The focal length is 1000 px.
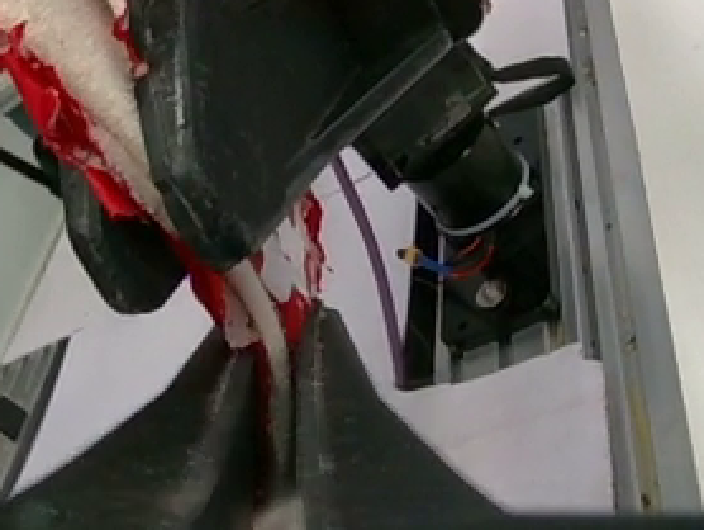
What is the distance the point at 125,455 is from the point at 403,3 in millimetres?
100

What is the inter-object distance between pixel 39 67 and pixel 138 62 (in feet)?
0.037

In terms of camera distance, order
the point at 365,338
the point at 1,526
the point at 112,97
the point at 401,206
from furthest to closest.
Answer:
the point at 401,206
the point at 365,338
the point at 112,97
the point at 1,526

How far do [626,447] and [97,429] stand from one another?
443 mm

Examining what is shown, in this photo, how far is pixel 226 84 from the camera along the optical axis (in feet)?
0.382

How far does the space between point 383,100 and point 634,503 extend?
0.311 meters

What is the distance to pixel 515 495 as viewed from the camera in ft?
1.520

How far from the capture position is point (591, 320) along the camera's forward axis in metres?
0.514

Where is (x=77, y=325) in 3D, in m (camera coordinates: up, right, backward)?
(-0.055, -0.252, -0.906)

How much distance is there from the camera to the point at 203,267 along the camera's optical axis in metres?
0.113

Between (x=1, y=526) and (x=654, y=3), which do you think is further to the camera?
(x=654, y=3)

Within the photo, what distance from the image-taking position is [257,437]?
0.343 feet

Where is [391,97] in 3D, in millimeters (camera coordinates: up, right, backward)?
(27, 6, -158)

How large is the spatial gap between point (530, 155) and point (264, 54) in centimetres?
50.3

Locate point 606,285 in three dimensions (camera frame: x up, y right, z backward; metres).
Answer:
(-0.010, 0.135, -0.531)

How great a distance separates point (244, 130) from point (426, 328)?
47.2 cm

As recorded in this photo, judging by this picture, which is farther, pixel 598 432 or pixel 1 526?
pixel 598 432

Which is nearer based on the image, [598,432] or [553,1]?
[598,432]

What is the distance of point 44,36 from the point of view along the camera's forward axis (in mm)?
111

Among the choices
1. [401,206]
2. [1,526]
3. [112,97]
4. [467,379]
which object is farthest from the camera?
[401,206]

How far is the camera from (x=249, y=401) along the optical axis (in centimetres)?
10.6

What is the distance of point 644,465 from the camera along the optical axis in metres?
0.432

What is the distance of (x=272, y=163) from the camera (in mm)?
121
